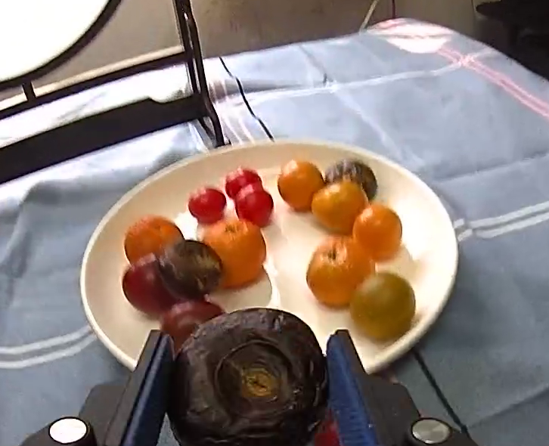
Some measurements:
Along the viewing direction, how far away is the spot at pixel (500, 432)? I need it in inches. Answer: 8.4 inches
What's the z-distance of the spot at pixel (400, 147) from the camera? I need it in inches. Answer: 17.8 inches
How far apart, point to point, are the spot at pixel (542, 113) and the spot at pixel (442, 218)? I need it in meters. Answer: 0.283 meters
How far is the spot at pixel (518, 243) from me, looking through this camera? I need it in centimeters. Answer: 32.8 centimeters
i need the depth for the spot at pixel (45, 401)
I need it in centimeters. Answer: 25.4 centimeters
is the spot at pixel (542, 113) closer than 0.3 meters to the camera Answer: no
